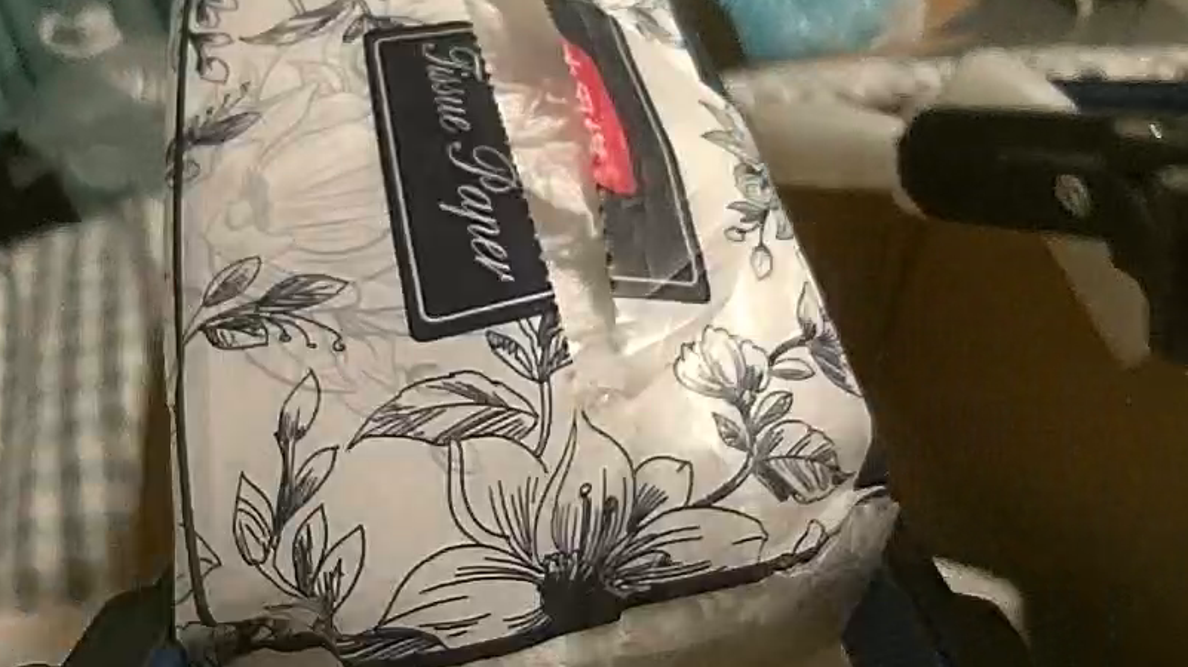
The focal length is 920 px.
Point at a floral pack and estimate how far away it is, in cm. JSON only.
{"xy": [519, 421], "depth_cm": 9.5}
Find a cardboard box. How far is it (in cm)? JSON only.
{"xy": [1062, 467], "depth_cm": 20.3}
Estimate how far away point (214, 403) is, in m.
0.09
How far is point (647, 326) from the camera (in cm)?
10.2
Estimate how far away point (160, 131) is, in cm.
134.1
